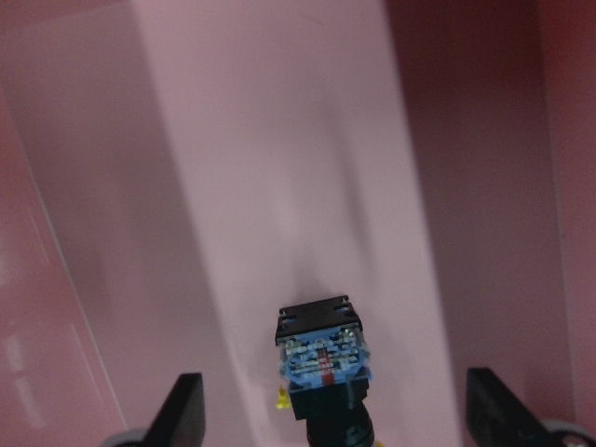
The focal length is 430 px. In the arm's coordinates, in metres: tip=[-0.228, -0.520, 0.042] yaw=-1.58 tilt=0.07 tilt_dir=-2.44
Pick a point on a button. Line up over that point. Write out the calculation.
Button: at (322, 368)
Going straight down, the gripper lands at: (329, 370)
Gap right in the image ≈ -0.003 m
Gap up in the image ≈ 0.002 m
Image right, in the arm's axes = (cos(yaw), sin(yaw)) = (cos(-1.58), sin(-1.58)) = (-0.009, -1.000)
Image up, in the arm's axes = (-sin(yaw), cos(yaw)) = (1.000, -0.009)
Move = gap right * image right + gap up * image up = -0.003 * (-0.009, -1.000) + 0.002 * (1.000, -0.009) = (0.002, 0.003) m
Target = tip + move = (-0.228, -0.520) + (0.002, 0.003) = (-0.226, -0.517) m
Distance to move = sqrt(0.002^2 + 0.003^2) = 0.004 m
Lined up to begin with (within 0.02 m)? 0.004 < 0.02, so yes
